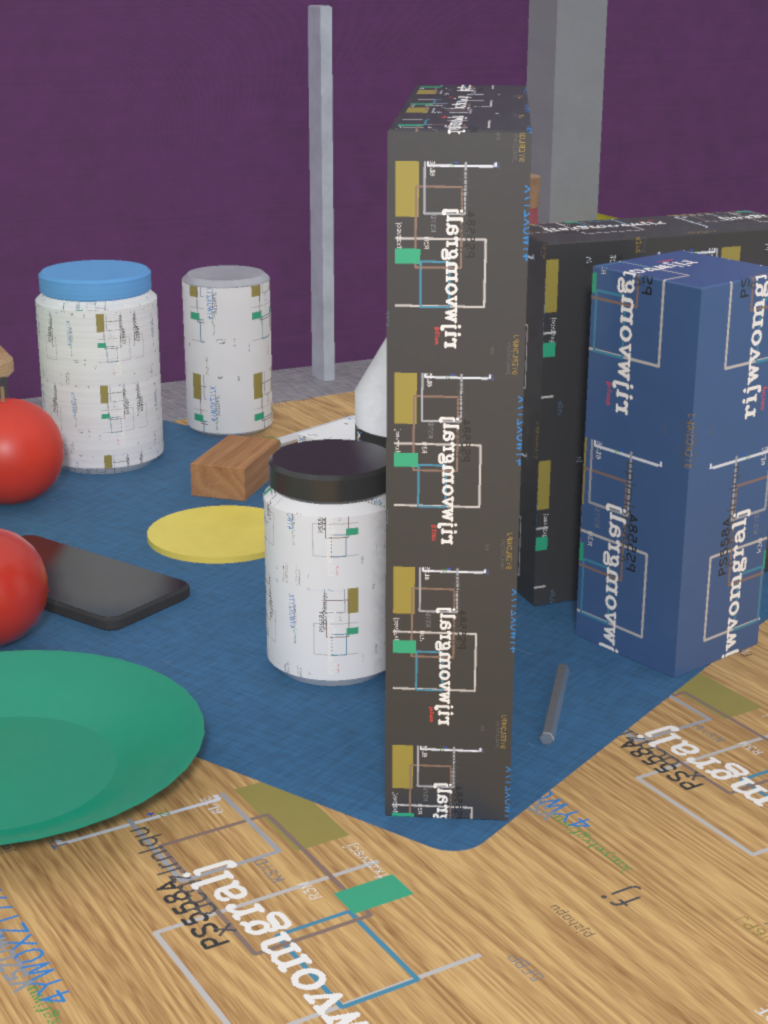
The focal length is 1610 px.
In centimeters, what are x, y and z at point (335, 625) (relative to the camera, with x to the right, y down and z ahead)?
(-2.4, 5.7, 80.9)

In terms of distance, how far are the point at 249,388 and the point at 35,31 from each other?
2.760 metres

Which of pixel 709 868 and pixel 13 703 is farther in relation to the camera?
pixel 13 703

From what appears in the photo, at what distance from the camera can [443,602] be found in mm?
668

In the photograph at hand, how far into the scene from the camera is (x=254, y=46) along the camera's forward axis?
12.879 feet

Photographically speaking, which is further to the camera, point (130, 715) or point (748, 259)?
point (748, 259)

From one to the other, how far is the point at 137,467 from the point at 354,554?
39.9 centimetres

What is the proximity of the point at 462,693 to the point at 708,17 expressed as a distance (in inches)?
162.63

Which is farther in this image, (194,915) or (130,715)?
(130,715)

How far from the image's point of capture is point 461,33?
415.0cm

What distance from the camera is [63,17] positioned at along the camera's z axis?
12.174ft

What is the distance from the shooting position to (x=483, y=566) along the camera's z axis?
2.171 feet

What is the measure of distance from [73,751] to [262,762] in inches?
3.48

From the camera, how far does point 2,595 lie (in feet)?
2.752

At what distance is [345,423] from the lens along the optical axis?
114.1 centimetres

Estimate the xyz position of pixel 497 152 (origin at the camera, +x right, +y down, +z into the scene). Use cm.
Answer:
(4.3, -13.5, 60.5)

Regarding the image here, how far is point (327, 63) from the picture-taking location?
384.3 cm
